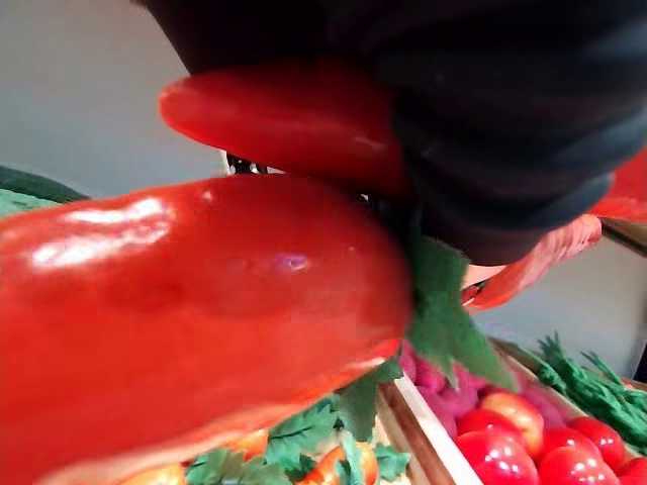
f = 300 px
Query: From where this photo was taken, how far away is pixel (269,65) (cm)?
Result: 7.3 centimeters
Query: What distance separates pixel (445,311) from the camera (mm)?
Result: 83 millimeters
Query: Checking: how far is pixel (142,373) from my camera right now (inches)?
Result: 2.2 inches
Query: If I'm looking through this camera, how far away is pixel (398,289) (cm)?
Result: 8.0 centimeters
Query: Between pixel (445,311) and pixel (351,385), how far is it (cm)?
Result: 4.6 centimeters
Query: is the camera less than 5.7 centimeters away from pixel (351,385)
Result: no
